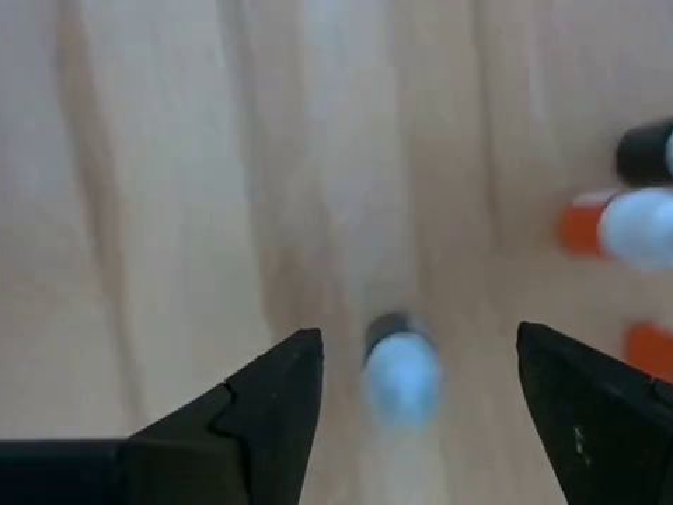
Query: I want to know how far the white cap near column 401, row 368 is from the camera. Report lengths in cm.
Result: The depth is 9.6 centimeters.
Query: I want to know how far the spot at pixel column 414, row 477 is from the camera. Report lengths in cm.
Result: The depth is 13.3 centimeters.
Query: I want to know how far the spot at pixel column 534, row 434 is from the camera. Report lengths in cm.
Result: The depth is 12.9 centimeters.
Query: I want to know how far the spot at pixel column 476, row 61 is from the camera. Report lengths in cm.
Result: The depth is 12.2 centimeters.
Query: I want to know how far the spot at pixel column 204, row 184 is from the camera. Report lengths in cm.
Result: The depth is 13.2 centimeters.
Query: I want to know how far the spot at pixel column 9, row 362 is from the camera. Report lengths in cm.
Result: The depth is 14.1 centimeters.
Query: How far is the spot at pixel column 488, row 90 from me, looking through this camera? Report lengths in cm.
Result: 12.3 centimeters from the camera.
